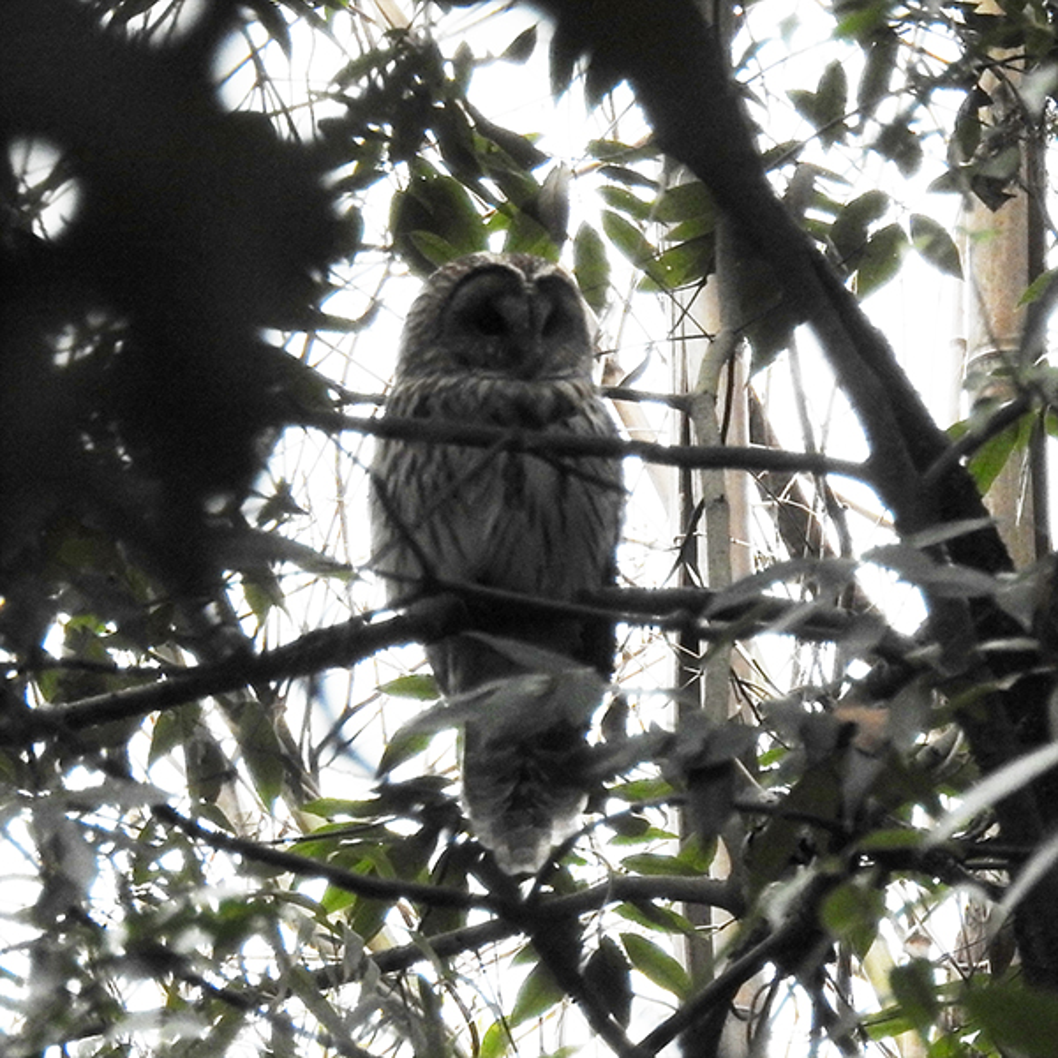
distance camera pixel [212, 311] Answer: 977 millimeters
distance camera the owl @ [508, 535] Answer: 2259 millimeters
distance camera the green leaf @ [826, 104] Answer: 1779 millimeters
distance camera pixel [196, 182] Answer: 969 millimeters
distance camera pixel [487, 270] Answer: 2472 millimeters
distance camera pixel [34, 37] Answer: 940 millimeters
